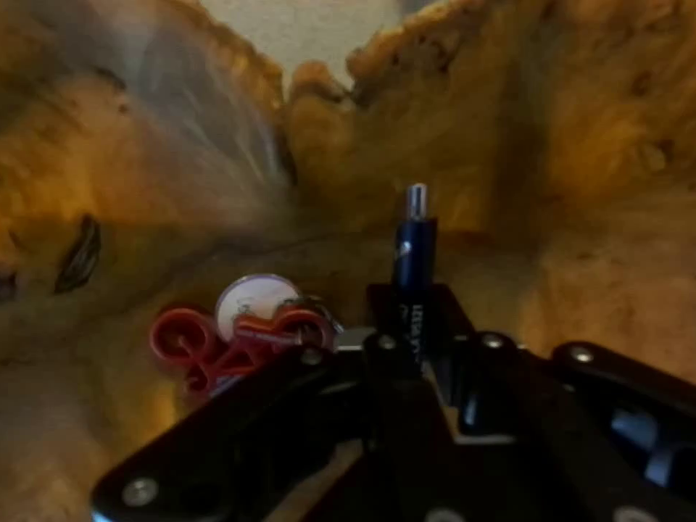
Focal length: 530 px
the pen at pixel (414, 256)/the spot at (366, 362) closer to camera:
spot at (366, 362)
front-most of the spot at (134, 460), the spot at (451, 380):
spot at (134, 460)
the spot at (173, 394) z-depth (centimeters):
18.2
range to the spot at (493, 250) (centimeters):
18.4
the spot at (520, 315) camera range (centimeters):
18.5
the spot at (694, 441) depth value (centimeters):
10.2
